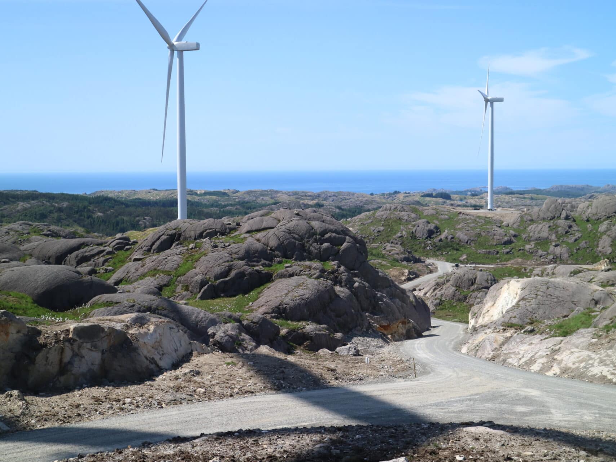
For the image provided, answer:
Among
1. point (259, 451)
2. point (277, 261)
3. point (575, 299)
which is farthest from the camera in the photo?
point (277, 261)

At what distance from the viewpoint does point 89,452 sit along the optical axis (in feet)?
57.5

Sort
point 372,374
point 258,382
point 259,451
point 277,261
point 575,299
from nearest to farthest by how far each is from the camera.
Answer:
point 259,451 < point 258,382 < point 372,374 < point 575,299 < point 277,261

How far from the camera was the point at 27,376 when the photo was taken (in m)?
23.4

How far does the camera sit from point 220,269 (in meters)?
52.1

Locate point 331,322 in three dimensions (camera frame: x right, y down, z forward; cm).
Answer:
(197, 780, 4610)

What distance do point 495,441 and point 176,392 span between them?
47.5 feet

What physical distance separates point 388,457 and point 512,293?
38076 mm

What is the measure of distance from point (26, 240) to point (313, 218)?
40.5 m

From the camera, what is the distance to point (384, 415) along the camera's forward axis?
922 inches

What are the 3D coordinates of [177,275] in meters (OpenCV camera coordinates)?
(-13.18, 4.52, 54.44)

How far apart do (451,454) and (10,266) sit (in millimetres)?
42523

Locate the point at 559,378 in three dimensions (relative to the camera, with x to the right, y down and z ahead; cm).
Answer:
(1459, 853, 3130)

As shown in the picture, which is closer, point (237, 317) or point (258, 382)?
point (258, 382)

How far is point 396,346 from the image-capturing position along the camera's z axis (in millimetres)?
47971

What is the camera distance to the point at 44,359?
23947 mm

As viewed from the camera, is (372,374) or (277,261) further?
(277,261)

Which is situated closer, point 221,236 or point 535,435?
point 535,435

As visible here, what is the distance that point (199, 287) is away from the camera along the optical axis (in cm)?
5124

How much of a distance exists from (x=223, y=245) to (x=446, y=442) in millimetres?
42948

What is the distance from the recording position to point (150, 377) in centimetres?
2692

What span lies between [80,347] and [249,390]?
327 inches

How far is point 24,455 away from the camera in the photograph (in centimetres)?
1710
